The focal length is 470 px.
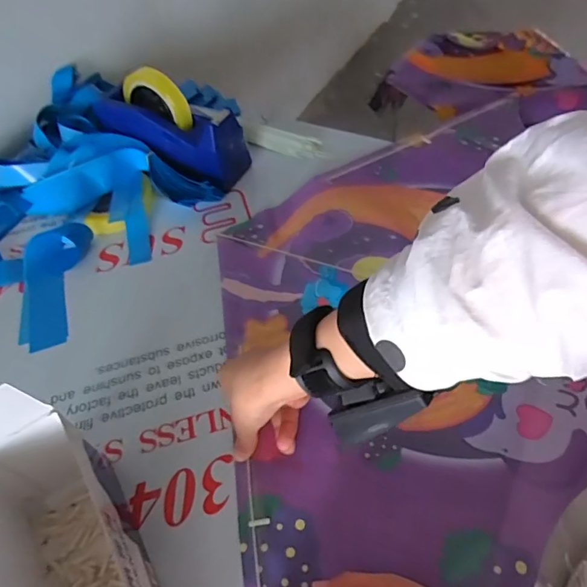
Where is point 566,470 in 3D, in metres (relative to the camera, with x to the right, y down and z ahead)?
(0.221, 0.144, 0.378)

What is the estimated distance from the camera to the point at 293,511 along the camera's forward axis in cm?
38.9

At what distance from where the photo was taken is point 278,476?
0.405m

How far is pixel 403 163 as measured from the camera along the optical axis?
646 mm

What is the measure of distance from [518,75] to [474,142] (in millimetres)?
285

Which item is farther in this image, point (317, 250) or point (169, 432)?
point (317, 250)

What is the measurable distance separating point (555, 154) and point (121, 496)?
0.410 meters

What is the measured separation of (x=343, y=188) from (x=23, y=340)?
16.69 inches

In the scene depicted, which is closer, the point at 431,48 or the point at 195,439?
the point at 195,439

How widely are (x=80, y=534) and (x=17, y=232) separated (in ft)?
1.427

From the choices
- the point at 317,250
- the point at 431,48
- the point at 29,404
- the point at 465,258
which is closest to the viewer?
the point at 465,258

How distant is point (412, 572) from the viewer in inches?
14.00

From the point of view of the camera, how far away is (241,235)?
1.930 ft

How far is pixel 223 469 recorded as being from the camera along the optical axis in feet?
1.361

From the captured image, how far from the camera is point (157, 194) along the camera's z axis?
0.651 metres

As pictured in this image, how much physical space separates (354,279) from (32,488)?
369mm

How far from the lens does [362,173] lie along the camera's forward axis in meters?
0.642

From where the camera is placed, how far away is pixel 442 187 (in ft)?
2.047

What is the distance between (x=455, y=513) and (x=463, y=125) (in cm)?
56.5

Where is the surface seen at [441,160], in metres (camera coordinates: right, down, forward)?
(0.208, -0.186, 0.654)

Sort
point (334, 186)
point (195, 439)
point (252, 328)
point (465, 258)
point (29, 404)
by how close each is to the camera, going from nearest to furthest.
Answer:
point (465, 258), point (29, 404), point (195, 439), point (252, 328), point (334, 186)

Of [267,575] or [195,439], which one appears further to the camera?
[195,439]

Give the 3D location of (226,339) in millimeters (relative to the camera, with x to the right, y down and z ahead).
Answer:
(-72, 49, 502)
